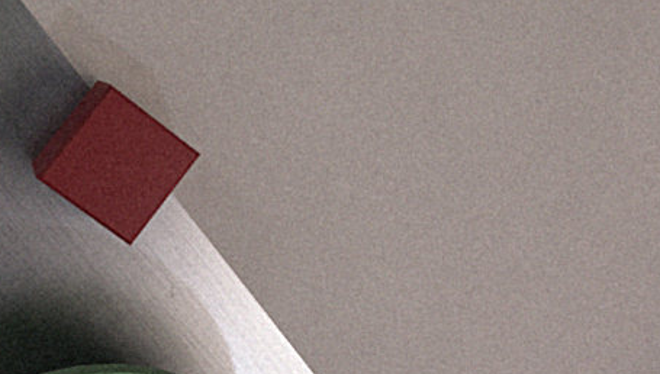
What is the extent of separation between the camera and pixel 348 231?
1.352 feet

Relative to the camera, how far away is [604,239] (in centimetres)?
45.8

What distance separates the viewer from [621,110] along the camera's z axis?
452mm

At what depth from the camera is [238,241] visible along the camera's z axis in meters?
0.40

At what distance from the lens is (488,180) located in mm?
432

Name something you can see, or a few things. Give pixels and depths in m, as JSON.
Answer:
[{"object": "block", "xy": [113, 161], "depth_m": 0.331}]

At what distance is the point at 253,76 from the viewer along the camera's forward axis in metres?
0.39

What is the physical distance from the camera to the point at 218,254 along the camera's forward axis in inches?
15.45
